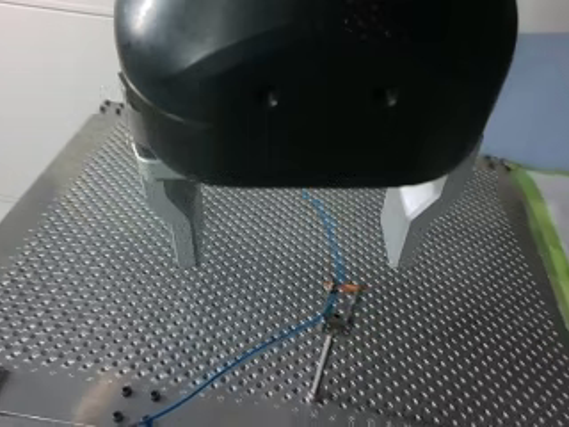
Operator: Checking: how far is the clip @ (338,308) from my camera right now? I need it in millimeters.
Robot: 508
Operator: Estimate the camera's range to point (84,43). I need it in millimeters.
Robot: 1497
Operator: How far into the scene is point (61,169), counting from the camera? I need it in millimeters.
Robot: 873
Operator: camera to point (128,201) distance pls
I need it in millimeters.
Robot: 825
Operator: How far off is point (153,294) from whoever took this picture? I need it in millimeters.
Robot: 672
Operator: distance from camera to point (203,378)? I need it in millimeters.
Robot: 583
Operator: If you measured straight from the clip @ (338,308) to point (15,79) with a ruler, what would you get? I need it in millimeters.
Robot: 1448
